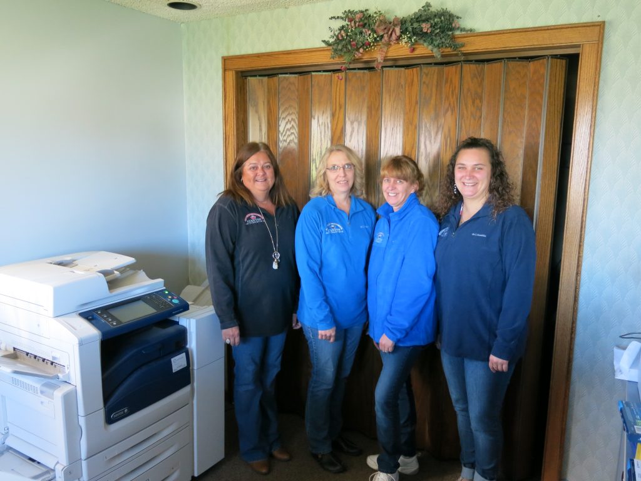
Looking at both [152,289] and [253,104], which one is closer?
[152,289]

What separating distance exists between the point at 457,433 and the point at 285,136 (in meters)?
1.73

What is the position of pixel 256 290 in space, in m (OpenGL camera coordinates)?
(-0.27, -0.21, -2.08)

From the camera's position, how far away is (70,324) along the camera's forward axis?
166cm

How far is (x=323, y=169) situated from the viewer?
2.08 meters

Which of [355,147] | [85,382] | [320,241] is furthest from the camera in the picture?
[355,147]

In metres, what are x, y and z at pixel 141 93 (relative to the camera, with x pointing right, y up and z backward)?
(-0.92, 0.75, -2.47)

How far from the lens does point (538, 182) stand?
209 centimetres

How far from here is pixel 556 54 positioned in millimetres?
1995

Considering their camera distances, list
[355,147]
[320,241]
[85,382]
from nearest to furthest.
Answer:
[85,382] < [320,241] < [355,147]

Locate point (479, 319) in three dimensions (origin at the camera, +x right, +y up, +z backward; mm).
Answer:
(577, -286, -1759)

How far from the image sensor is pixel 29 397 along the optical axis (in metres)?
1.70

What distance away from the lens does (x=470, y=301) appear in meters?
1.76

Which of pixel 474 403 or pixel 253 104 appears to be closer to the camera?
pixel 474 403

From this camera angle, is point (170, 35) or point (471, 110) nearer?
point (471, 110)

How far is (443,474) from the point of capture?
7.53ft

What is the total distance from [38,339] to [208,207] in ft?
4.03

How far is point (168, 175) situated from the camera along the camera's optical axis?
106 inches

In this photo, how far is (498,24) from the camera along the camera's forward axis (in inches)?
77.9

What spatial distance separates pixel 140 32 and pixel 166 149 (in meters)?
0.59

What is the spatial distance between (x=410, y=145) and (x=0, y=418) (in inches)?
80.7

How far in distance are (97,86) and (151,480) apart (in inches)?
69.1

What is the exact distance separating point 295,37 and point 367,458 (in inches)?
82.4
